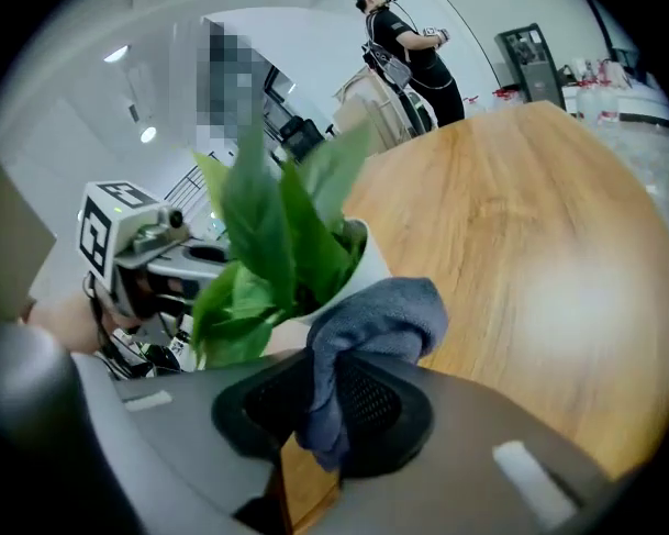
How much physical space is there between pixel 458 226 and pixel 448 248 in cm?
3.8

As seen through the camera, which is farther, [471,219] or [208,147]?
[208,147]

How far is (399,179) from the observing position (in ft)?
1.21

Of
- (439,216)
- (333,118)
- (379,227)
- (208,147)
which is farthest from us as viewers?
(208,147)

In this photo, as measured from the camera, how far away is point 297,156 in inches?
81.77

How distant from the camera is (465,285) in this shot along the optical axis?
145 millimetres

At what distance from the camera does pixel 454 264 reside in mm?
166

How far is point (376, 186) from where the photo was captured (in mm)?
438

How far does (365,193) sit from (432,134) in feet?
1.05

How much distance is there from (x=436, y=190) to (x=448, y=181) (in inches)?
1.14

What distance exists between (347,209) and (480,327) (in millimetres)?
433

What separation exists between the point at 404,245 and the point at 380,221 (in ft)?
0.33

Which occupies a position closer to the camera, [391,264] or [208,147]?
[391,264]

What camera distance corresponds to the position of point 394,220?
287 mm

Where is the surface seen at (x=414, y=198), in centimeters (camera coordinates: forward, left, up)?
(28.4, -15.2, 13.1)

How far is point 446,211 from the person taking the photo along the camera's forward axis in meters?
0.21

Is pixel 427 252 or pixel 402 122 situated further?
pixel 402 122

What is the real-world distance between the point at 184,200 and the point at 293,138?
568.6cm

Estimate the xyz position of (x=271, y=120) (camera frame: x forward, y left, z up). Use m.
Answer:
(3.239, 1.575, 3.768)

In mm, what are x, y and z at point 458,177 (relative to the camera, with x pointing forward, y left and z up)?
(231, -218, 157)

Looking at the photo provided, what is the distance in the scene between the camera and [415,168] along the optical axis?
34.7 cm

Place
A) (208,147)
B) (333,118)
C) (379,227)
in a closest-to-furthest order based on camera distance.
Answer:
(379,227) → (333,118) → (208,147)

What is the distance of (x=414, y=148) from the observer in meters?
0.42
